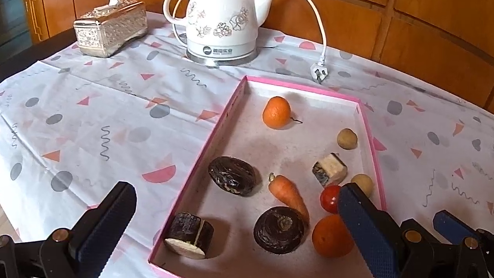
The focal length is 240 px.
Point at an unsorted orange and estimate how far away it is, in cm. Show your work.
Position in the image: (276, 115)
Edge pixels: (269, 127), (285, 99)
Apparent size = sqrt((285 - 269)**2 + (127 - 99)**2) = 32 px
Real size ~ 4.1 cm
Depth = focal length * real size / apparent size = 240 * 4.1 / 32 = 30.7 cm
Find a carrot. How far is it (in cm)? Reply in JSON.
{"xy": [280, 186], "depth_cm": 22.3}
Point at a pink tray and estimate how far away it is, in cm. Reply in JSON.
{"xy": [237, 267], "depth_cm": 16.9}
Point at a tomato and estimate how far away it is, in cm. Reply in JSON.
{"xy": [328, 198], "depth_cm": 20.6}
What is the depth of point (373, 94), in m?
0.407
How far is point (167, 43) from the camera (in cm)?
55.0
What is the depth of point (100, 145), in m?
0.275
